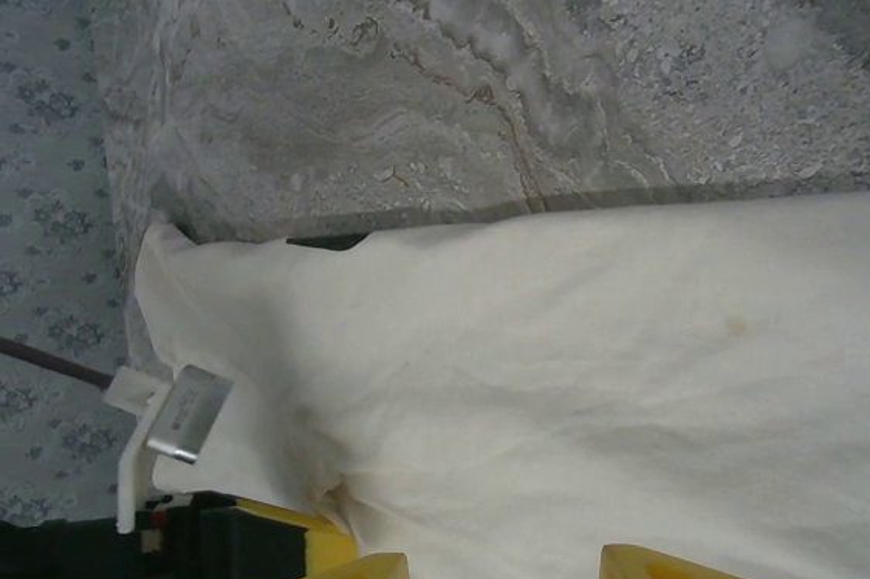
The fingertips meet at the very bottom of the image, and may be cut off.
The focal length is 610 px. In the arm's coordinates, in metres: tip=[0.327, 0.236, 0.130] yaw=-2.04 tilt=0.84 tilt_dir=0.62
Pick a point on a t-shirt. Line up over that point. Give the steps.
T-shirt: pixel (652, 363)
Where the gripper would land: (778, 440)
Offset right in the picture: about -0.040 m
Offset up in the picture: about 0.020 m
Picture right, in the arm's axes = (cos(yaw), sin(yaw)) = (cos(-2.04), sin(-2.04)) = (-0.452, -0.892)
Picture up, in the arm's axes = (-sin(yaw), cos(yaw)) = (0.892, -0.452)
Move = offset right * picture right + offset up * picture up = -0.040 * (-0.452, -0.892) + 0.020 * (0.892, -0.452) = (0.036, 0.027) m
New position = tip + move = (0.327, 0.236) + (0.036, 0.027) = (0.363, 0.263) m
Length of the move = sqrt(0.036^2 + 0.027^2) = 0.045 m
Already lined up (within 0.02 m)? 0.045 >= 0.02, so no
